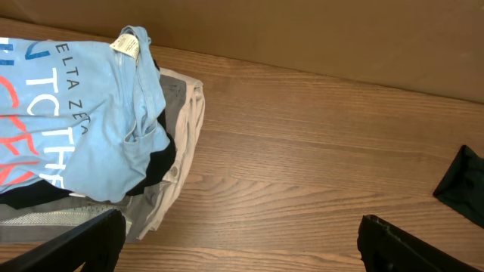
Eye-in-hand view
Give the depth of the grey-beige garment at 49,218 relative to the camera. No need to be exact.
352 millimeters

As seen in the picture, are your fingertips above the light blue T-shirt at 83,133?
No

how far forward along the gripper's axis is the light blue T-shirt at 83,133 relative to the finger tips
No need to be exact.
203 millimeters

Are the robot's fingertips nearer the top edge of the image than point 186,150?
No

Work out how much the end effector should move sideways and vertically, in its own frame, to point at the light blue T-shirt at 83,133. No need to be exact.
198 millimeters left / 58 millimeters down

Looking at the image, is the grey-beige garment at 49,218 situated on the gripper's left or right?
Left

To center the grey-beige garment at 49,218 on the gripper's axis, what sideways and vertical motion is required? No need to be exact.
280 millimeters left / 190 millimeters down

